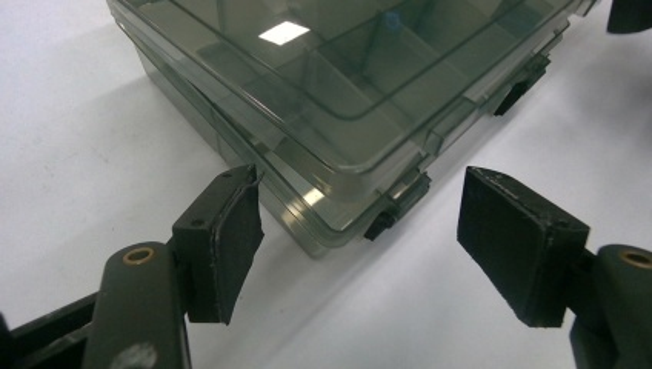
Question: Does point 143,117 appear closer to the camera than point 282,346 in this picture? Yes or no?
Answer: No.

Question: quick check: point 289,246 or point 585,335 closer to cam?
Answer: point 585,335

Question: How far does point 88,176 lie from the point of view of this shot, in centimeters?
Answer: 14

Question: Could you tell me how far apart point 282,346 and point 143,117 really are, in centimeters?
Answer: 12

